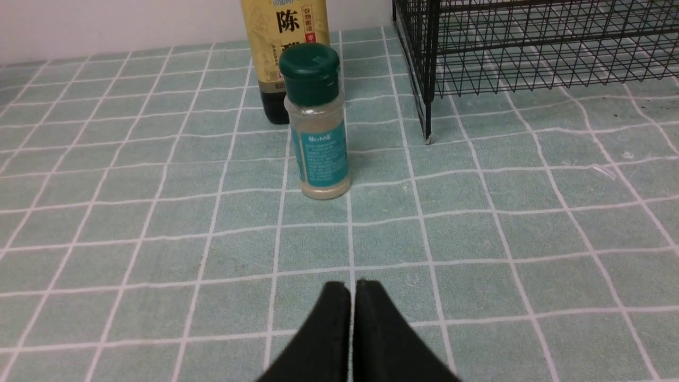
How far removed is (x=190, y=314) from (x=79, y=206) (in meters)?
0.147

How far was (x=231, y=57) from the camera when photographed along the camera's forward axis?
1.726 ft

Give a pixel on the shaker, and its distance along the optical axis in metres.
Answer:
(317, 122), 0.298 metres

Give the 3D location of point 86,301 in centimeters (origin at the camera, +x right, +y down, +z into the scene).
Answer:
(-15.6, 6.4, 29.4)

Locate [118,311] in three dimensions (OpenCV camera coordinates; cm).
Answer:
(-13.3, 6.8, 28.7)

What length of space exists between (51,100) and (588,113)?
0.506m

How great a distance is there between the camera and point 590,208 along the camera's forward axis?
31.8 cm

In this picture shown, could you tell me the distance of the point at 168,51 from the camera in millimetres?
548

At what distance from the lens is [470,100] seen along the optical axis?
0.425m

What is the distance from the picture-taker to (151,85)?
49.3 cm

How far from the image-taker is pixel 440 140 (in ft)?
1.263

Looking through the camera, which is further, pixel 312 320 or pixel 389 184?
pixel 389 184

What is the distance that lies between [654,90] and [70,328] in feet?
1.567

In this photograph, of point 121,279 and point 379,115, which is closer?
point 121,279

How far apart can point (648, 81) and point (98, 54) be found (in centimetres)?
57.3

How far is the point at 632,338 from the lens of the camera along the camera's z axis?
249 millimetres

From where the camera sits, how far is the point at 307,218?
1.086 feet

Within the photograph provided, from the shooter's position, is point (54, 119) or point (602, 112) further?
point (54, 119)
